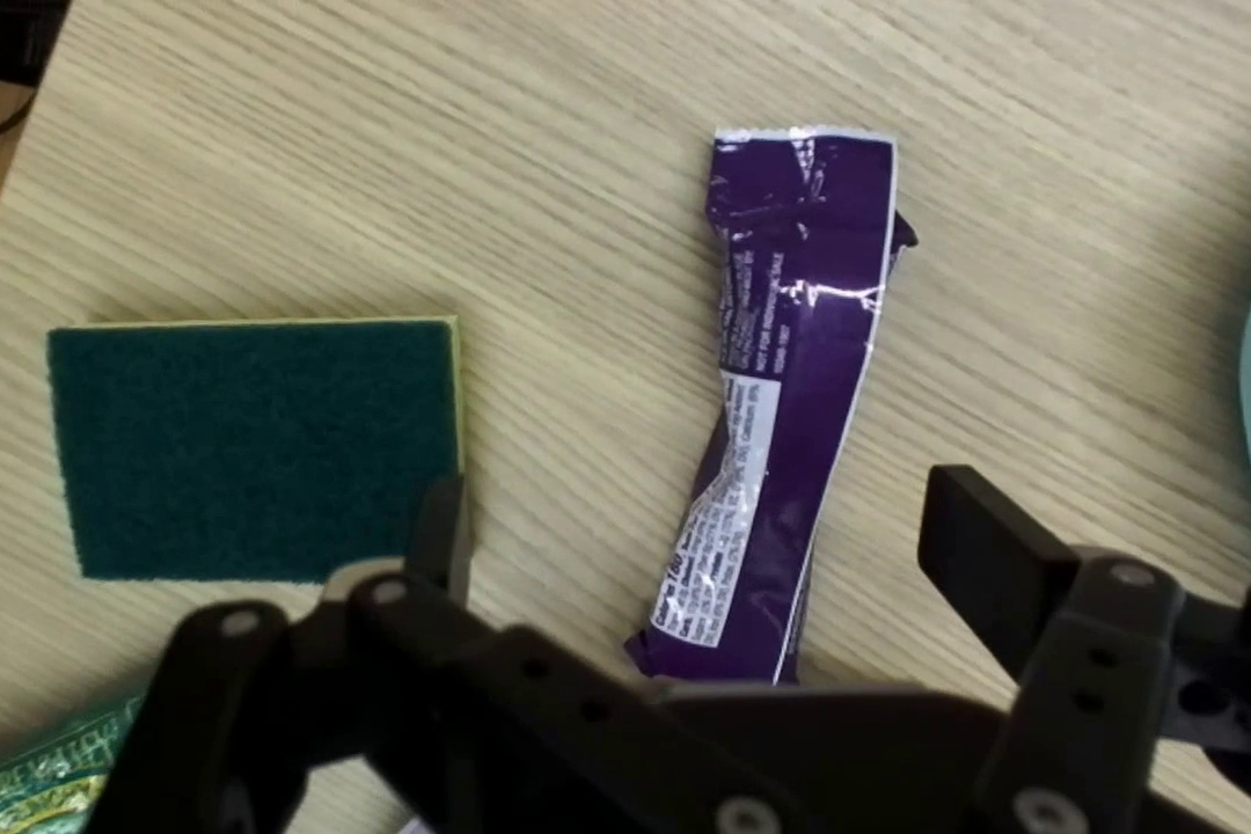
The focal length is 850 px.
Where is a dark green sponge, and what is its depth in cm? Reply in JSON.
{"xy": [253, 451], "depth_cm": 22.1}
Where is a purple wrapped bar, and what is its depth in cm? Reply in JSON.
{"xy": [819, 346], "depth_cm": 18.7}
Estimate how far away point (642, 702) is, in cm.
8.9
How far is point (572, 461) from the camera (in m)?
0.230
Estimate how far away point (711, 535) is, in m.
0.203
